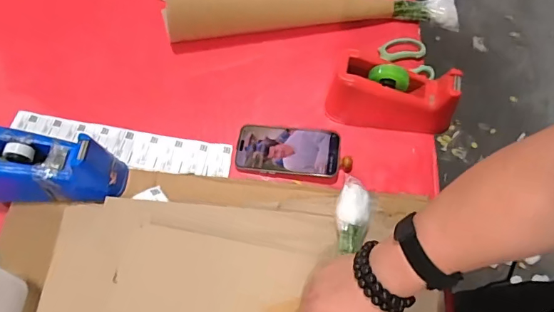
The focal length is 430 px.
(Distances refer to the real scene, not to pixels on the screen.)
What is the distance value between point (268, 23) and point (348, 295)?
1.635ft

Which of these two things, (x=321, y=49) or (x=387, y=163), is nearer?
(x=387, y=163)

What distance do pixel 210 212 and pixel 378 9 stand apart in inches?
18.92

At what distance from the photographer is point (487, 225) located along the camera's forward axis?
36.0 centimetres

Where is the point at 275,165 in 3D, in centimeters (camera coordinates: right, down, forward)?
(-0.2, 1.5, 66.6)

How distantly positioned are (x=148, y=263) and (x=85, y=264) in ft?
0.274

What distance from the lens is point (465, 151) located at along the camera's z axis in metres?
1.528

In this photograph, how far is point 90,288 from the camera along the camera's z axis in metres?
0.571

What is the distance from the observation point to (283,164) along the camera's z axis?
0.664 m

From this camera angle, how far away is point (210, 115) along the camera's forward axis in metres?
0.747

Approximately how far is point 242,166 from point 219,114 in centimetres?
12.3

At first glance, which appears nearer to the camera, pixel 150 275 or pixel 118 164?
pixel 150 275

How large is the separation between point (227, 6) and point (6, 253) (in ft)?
1.660

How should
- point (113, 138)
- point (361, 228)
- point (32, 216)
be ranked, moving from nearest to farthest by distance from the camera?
point (361, 228)
point (32, 216)
point (113, 138)

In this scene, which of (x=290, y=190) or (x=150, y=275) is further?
(x=290, y=190)

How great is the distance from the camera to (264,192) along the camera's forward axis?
63.6cm

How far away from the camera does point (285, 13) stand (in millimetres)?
753

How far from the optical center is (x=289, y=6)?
74.6 centimetres

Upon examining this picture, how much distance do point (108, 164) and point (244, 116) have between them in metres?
0.236

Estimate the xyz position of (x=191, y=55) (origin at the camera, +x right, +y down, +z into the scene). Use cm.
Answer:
(-15.4, -18.2, 77.0)

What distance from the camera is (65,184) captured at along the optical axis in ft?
1.970

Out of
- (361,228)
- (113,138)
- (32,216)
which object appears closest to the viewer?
(361,228)

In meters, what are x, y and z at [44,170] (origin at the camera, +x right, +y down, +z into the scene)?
(-0.313, 0.020, 0.582)
